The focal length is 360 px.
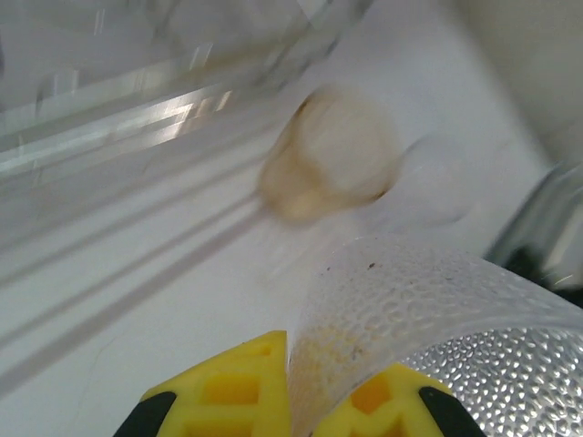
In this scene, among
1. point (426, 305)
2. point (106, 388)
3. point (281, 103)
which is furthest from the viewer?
point (281, 103)

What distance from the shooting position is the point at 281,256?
0.262 m

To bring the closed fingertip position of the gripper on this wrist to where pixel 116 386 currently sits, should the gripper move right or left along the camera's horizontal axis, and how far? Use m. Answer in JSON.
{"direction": "left", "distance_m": 0.097}

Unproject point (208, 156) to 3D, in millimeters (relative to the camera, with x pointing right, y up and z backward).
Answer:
(-60, 44, -257)

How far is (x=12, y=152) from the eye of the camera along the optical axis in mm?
199

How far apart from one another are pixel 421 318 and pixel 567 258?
509 mm

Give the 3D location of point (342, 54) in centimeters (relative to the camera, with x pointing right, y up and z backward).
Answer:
(5.0, 16.4, -35.6)

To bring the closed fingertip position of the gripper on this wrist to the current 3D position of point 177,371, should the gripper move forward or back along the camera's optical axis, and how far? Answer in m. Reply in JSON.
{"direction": "forward", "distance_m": 0.115}

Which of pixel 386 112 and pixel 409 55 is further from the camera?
pixel 409 55

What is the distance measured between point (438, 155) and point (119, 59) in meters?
0.312

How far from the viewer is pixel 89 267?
0.202 metres

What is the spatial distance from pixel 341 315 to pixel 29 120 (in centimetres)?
22.5

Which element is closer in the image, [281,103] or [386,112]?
[281,103]

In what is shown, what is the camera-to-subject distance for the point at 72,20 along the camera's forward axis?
0.776 ft

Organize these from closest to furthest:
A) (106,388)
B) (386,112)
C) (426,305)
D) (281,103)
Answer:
(426,305), (106,388), (281,103), (386,112)

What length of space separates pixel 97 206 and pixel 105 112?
6.4 centimetres

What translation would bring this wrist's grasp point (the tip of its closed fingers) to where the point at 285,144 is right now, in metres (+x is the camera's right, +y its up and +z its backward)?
(-0.005, 0.078, -0.116)

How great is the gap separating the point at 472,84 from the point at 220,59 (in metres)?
0.342

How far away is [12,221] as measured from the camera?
19.1 centimetres

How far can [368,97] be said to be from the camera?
356 mm

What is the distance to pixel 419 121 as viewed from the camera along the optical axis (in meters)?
0.385

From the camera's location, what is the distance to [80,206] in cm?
20.9

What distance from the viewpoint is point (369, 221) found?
31.1 cm

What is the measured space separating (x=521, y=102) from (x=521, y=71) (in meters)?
0.043

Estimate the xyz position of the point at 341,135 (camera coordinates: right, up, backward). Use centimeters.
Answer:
(3.1, 5.3, -22.8)

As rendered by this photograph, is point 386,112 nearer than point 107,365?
No

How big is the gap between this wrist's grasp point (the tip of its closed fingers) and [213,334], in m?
0.145
